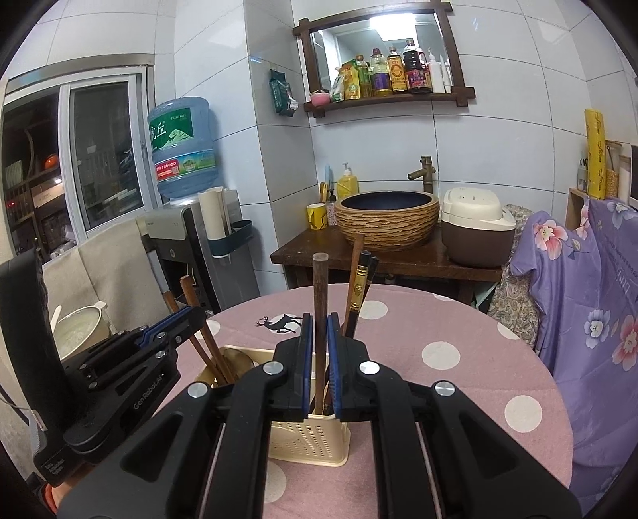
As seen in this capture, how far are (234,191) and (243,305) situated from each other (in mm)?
534

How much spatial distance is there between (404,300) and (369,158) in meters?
0.751

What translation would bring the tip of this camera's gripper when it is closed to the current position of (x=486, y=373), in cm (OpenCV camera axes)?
(26.9, 15.0, 16.7)

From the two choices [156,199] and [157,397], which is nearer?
[157,397]

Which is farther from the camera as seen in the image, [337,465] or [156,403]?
[337,465]

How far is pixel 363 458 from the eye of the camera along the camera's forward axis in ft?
0.745

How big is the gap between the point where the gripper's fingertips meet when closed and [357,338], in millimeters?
342

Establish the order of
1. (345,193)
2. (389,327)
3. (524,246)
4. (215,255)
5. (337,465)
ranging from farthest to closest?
(345,193) > (215,255) > (524,246) > (389,327) > (337,465)

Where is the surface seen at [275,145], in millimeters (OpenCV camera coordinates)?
(-171, -444, 883)

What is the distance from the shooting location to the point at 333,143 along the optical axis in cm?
107.8

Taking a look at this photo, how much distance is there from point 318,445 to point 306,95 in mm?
1284

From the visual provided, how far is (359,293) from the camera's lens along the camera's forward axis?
0.160 meters

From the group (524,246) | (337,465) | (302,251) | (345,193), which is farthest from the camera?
(345,193)

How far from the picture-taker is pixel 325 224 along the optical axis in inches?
43.64

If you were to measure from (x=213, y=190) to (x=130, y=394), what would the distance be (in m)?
0.750

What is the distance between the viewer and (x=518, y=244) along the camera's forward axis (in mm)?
541

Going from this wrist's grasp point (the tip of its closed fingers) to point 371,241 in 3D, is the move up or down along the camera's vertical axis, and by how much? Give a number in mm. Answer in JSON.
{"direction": "up", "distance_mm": 88}

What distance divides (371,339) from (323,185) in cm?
85.6

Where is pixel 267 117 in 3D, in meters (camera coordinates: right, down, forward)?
(-0.198, -0.540, 0.817)

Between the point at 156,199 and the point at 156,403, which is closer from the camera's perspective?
the point at 156,403

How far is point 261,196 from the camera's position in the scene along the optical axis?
2.937ft

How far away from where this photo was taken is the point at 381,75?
0.773 meters

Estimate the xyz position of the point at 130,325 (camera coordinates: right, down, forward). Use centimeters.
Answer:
(-81.8, 29.4, 79.7)

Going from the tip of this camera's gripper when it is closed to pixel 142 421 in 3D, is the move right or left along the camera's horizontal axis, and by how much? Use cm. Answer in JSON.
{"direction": "left", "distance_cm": 8.2}

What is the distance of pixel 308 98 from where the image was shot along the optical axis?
3.343ft

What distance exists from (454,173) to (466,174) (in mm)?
56

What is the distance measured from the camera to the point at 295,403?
6.7cm
